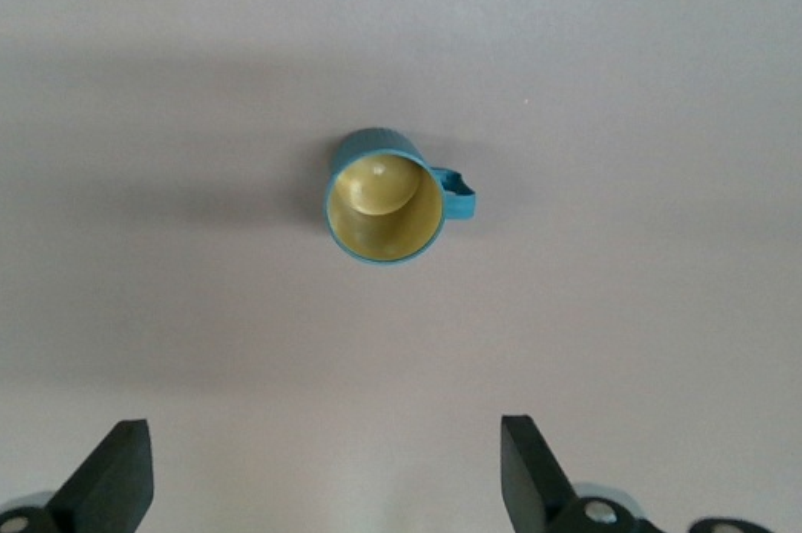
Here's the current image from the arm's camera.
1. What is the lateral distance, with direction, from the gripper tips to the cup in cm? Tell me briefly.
Probably 3.4 cm right.
